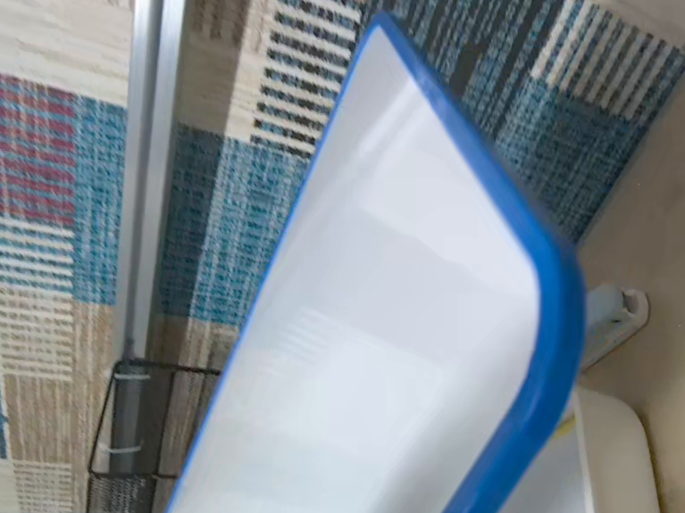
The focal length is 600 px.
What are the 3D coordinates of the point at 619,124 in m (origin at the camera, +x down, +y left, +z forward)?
(-0.114, -0.253, 0.519)

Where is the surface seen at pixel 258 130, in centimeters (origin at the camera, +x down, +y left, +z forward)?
(-9.9, 6.5, 56.4)

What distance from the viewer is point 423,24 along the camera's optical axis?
49.5 cm

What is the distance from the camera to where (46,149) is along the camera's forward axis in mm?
578

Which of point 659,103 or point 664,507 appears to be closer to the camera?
point 664,507

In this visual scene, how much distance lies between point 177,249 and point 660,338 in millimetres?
458

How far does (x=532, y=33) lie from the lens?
1.591 ft

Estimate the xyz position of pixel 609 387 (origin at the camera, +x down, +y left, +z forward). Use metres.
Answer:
(0.100, -0.217, 0.453)

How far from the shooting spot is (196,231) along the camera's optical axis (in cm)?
62.9

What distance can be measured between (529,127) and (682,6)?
0.154m

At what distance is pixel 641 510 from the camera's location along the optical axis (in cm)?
34.3

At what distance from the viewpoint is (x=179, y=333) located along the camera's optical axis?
0.714 meters

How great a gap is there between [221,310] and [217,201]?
134 millimetres

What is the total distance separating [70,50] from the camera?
0.527m

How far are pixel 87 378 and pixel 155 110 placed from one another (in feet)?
1.229

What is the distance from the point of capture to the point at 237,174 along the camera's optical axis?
591 millimetres

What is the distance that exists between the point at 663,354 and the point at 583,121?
22.1 centimetres

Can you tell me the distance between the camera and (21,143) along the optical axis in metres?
0.576

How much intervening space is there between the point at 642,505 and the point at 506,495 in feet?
1.086
